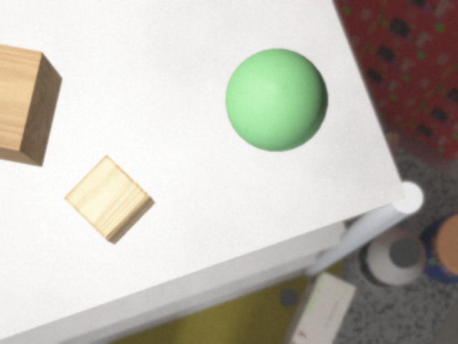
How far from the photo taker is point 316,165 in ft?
1.268

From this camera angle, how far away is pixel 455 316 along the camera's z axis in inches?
76.75

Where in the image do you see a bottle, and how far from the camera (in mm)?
(391, 259), 878 mm

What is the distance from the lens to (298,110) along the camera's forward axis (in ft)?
1.150

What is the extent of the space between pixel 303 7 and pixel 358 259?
65.2 centimetres

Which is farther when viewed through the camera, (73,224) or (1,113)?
(73,224)

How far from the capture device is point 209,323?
40.49 inches

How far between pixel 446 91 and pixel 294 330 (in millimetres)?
885

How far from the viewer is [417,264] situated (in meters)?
0.903

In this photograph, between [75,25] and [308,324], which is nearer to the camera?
[75,25]

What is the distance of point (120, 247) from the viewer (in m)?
0.383

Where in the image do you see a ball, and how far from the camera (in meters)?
[276,99], 0.348 meters

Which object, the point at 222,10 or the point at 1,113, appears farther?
the point at 222,10

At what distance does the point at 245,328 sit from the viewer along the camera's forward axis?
1.027m

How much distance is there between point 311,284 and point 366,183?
57.9 centimetres

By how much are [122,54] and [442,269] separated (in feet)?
2.055

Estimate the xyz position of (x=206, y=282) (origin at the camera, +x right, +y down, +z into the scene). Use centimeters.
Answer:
(-1.5, 7.4, 59.6)

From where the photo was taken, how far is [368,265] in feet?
3.102

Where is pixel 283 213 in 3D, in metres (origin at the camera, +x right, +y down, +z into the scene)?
(0.023, 0.018, 0.384)
